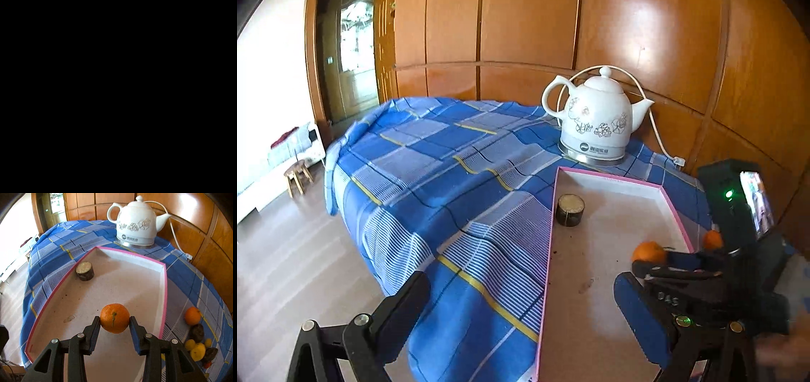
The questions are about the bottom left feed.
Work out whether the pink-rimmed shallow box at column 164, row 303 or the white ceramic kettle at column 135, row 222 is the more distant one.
the white ceramic kettle

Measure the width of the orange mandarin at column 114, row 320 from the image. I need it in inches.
1.5 in

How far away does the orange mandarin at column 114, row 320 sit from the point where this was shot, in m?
0.106 m

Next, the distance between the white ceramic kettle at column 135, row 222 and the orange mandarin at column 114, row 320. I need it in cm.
27.1 cm

